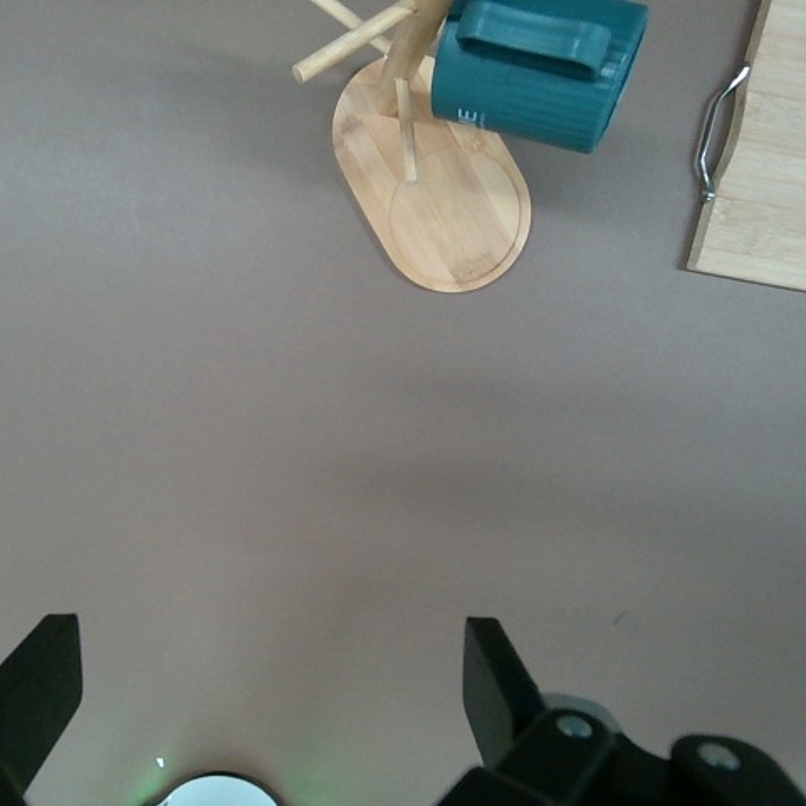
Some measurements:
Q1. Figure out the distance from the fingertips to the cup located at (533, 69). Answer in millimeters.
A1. 319 mm

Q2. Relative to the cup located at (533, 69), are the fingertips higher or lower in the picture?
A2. lower

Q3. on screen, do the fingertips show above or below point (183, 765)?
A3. above

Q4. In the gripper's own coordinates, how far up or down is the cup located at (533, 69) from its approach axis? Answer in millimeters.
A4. up by 223 mm

